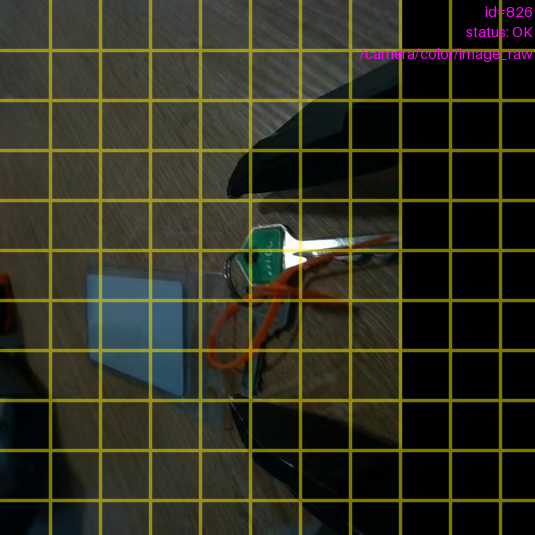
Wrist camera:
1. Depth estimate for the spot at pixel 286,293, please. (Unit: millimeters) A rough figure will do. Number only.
104
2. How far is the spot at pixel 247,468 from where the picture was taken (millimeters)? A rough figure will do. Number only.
119
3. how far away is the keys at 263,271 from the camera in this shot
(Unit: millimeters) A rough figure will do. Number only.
110
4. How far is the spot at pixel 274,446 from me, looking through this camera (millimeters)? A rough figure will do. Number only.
79
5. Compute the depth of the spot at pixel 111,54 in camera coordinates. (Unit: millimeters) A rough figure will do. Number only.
173
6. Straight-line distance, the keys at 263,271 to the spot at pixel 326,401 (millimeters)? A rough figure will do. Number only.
43
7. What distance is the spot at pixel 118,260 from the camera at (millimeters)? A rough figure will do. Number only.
174
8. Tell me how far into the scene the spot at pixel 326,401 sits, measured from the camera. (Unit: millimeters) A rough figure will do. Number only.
98
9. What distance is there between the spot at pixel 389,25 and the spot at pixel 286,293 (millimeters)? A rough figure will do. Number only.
74
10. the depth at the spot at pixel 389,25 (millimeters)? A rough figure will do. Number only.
80
